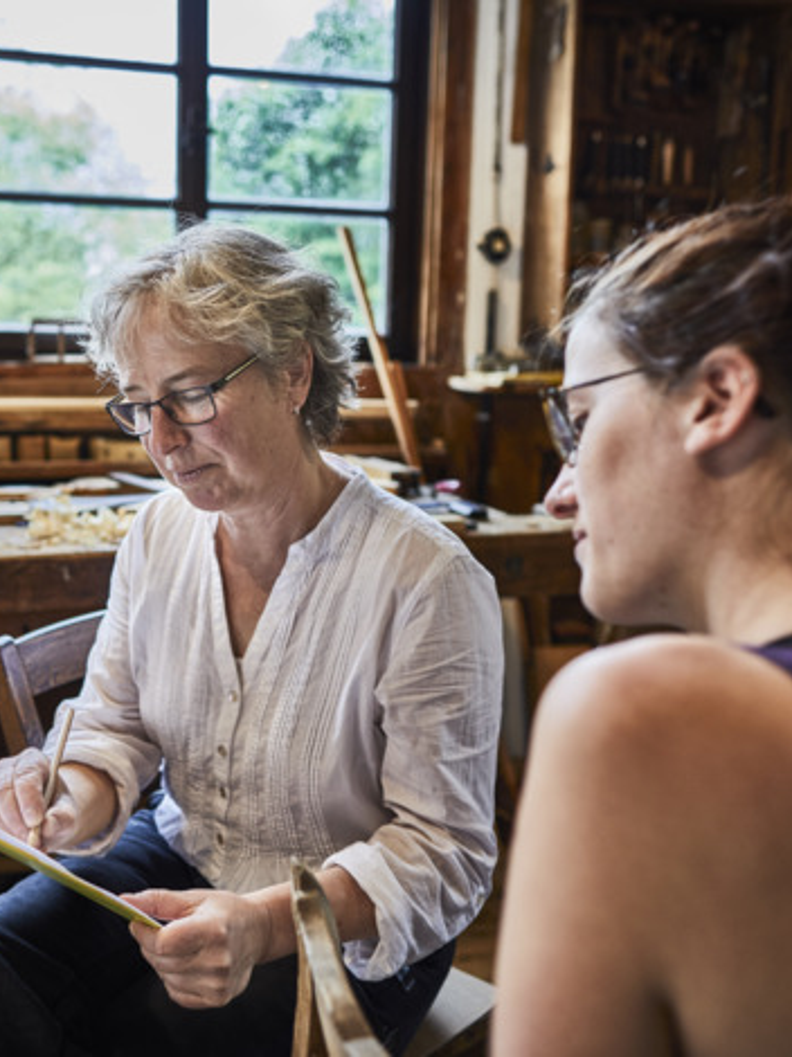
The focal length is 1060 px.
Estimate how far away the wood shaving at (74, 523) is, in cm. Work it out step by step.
Edge pixels: (25, 519), (132, 522)
Actual size ≈ 26.7 cm
Apparent size = √((132 - 25)² + (522 - 519)²) = 107 px
Depth = focal length × actual size / apparent size = 1060 × 26.7 / 107 = 264.5 cm
